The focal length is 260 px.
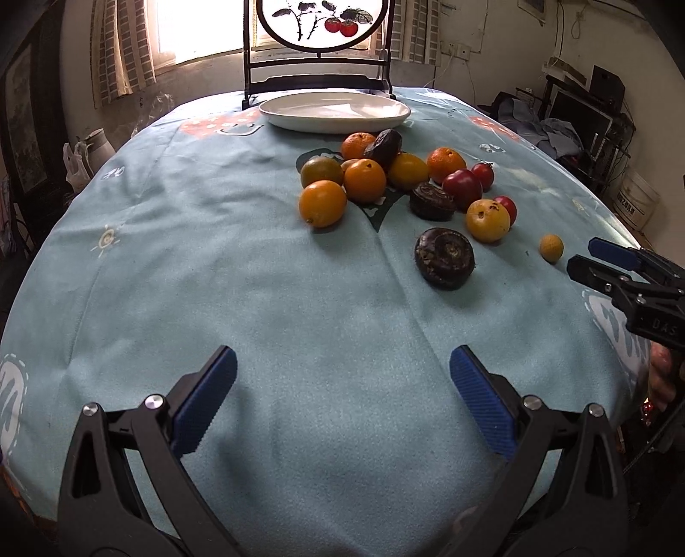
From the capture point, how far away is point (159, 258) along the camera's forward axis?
16.9 centimetres

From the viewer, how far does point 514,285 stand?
167mm

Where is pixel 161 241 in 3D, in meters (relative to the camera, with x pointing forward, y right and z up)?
(0.182, -0.152, 0.026)

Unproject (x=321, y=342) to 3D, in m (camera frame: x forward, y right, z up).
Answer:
(0.134, -0.011, -0.037)

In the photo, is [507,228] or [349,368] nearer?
[349,368]

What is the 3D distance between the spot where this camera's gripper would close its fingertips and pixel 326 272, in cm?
5.3

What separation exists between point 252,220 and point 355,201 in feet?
0.290

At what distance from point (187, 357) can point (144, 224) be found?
0.517 feet

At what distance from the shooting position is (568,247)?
0.656 ft

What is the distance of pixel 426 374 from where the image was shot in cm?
12.1

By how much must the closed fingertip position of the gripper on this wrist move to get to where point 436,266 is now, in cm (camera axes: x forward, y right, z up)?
(2.8, 5.9, 3.8)

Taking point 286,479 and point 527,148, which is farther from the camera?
point 527,148

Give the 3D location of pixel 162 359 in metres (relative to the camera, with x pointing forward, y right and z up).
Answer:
(0.117, -0.102, -0.049)

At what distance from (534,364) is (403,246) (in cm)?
12.4

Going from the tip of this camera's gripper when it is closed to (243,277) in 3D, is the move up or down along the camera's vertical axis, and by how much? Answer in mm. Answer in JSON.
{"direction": "up", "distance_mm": 31}

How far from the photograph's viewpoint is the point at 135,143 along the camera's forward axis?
0.322 meters

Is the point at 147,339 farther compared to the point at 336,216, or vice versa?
the point at 336,216

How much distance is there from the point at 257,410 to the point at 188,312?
0.252 ft

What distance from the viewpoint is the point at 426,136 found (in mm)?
367

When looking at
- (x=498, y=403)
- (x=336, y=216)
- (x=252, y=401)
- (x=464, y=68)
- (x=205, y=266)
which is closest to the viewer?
(x=498, y=403)

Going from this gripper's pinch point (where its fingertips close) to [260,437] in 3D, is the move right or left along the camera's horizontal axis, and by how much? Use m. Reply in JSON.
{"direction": "left", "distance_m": 0.036}

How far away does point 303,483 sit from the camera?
0.082 meters

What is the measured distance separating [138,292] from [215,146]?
0.813ft

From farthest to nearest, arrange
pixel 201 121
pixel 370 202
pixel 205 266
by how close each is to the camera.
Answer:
pixel 201 121, pixel 370 202, pixel 205 266

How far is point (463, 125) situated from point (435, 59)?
0.802 meters

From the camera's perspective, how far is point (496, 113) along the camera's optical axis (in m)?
0.960

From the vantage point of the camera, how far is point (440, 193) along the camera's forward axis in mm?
211
